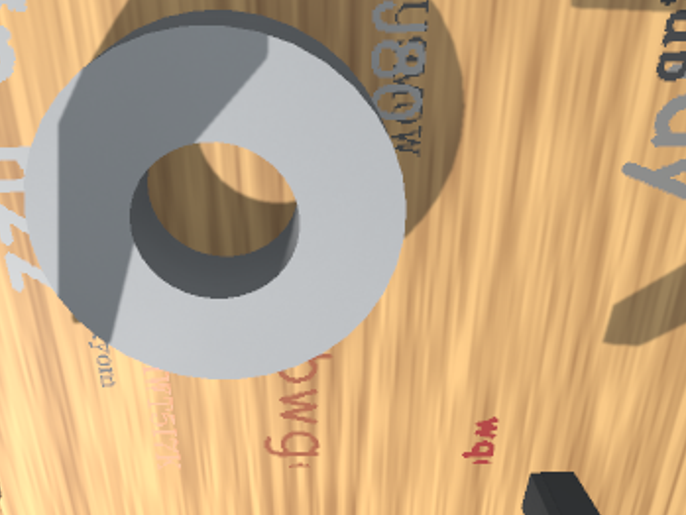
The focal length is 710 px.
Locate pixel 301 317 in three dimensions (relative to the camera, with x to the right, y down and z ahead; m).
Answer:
(-0.009, 0.012, 0.141)

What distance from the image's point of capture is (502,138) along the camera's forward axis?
5.82 inches

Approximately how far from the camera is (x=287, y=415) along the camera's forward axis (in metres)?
0.176

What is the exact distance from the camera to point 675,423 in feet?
0.605

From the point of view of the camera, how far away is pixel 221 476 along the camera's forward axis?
0.184 meters

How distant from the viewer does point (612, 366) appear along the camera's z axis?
0.175m

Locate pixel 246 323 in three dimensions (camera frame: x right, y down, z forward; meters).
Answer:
(-0.020, 0.013, 0.141)

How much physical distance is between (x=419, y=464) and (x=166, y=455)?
6.6cm

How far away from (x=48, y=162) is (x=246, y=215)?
0.043 meters

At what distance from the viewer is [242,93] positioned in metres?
0.121

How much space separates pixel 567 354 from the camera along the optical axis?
0.567 feet

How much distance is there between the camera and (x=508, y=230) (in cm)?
15.7

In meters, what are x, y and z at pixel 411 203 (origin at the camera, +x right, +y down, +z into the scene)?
(0.014, -0.011, 0.153)

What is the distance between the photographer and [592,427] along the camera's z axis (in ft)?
0.602
